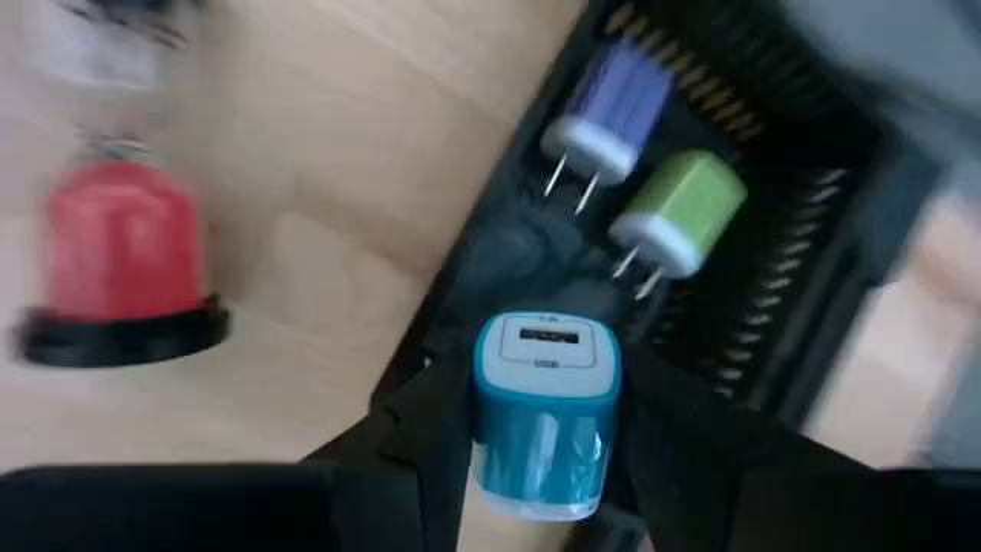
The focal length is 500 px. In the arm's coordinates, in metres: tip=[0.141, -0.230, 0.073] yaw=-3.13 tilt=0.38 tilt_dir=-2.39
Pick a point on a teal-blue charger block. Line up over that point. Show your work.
Teal-blue charger block: at (546, 402)
Spot straight below the gripper: (542, 362)
Offset right in the image ≈ -0.009 m
Offset up in the image ≈ 0.001 m
Image right, in the arm's axes = (cos(yaw), sin(yaw)) = (cos(-3.13), sin(-3.13)) = (-1.000, -0.012)
Image up, in the arm's axes = (-sin(yaw), cos(yaw)) = (0.012, -1.000)
Move = offset right × image right + offset up × image up = -0.009 × (-1.000, -0.012) + 0.001 × (0.012, -1.000) = (0.009, -0.001) m
Target = tip + move = (0.141, -0.230) + (0.009, -0.001) = (0.150, -0.231) m
Distance to move = √(0.009² + (-0.001)²) = 0.009 m
Lined up before the move (within 0.02 m)? 0.009 < 0.02, so yes
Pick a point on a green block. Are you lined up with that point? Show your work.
Green block: at (684, 207)
Spot straight below the gripper: (542, 362)
Offset right in the image ≈ 0.074 m
Offset up in the image ≈ 0.036 m
Image right, in the arm's axes = (cos(yaw), sin(yaw)) = (cos(-3.13), sin(-3.13)) = (-1.000, -0.012)
Image up, in the arm's axes = (-sin(yaw), cos(yaw)) = (0.012, -1.000)
Move = offset right × image right + offset up × image up = 0.074 × (-1.000, -0.012) + 0.036 × (0.012, -1.000) = (-0.074, -0.037) m
Target = tip + move = (0.141, -0.230) + (-0.074, -0.037) = (0.067, -0.267) m
Distance to move = √((-0.074)² + (-0.037)²) = 0.083 m
Lined up (within 0.02 m)? 0.083 ≥ 0.02, so no
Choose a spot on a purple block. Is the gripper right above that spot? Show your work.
Purple block: at (609, 106)
Spot straight below the gripper: (542, 362)
Offset right in the image ≈ 0.041 m
Offset up in the image ≈ 0.069 m
Image right, in the arm's axes = (cos(yaw), sin(yaw)) = (cos(-3.13), sin(-3.13)) = (-1.000, -0.012)
Image up, in the arm's axes = (-sin(yaw), cos(yaw)) = (0.012, -1.000)
Move = offset right × image right + offset up × image up = 0.041 × (-1.000, -0.012) + 0.069 × (0.012, -1.000) = (-0.040, -0.069) m
Target = tip + move = (0.141, -0.230) + (-0.040, -0.069) = (0.101, -0.299) m
Distance to move = √((-0.040)² + (-0.069)²) = 0.080 m
Lined up (within 0.02 m)? 0.080 ≥ 0.02, so no
